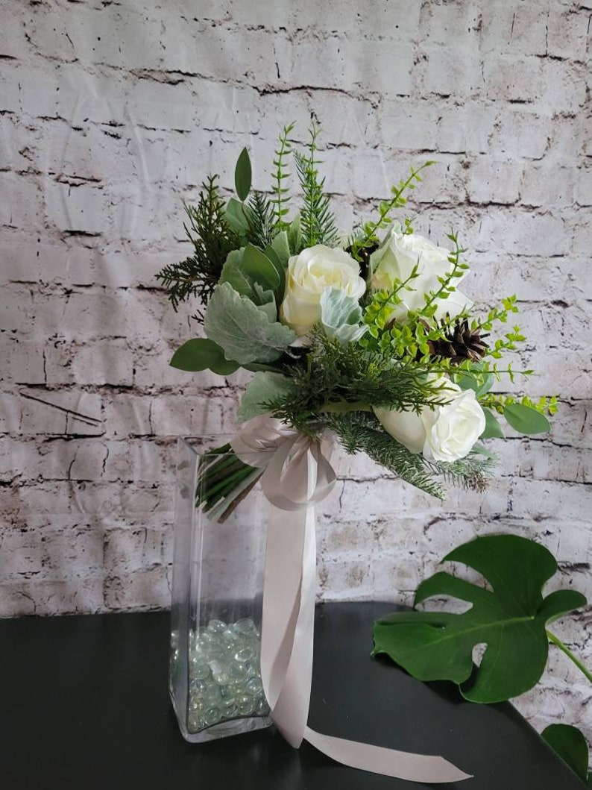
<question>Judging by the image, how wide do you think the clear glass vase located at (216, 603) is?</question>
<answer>I'd estimate 0.08 meters.</answer>
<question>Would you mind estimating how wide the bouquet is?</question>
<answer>It's about 0.34 meters across.</answer>
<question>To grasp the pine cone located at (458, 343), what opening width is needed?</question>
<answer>It measures about 0.05 meters.</answer>
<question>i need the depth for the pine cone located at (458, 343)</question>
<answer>Somewhere near 0.79 meters.</answer>
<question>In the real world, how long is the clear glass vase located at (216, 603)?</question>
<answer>It's about 0.27 meters long.</answer>
